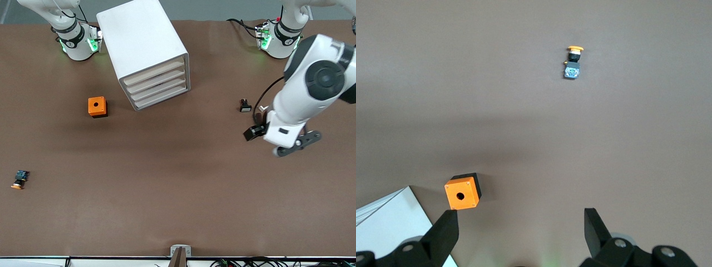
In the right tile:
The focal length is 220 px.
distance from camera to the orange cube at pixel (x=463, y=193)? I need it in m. That's 0.578 m.
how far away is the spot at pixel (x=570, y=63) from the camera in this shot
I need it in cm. Around 54.0 cm.
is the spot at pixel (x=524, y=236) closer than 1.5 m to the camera yes
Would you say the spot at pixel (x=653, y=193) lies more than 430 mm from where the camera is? yes
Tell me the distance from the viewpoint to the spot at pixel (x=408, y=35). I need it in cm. About 55.6 cm.
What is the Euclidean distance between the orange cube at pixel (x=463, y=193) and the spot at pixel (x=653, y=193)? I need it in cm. Just about 54.9 cm.
